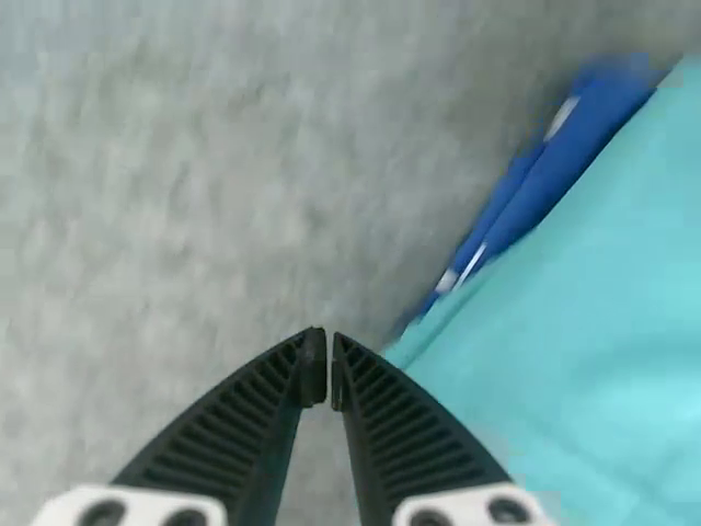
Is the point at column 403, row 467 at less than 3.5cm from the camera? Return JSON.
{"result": false}

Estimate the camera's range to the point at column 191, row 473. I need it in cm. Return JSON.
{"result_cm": 8.2}

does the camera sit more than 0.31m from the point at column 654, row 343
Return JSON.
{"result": false}

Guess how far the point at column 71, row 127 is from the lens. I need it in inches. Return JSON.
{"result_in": 7.2}

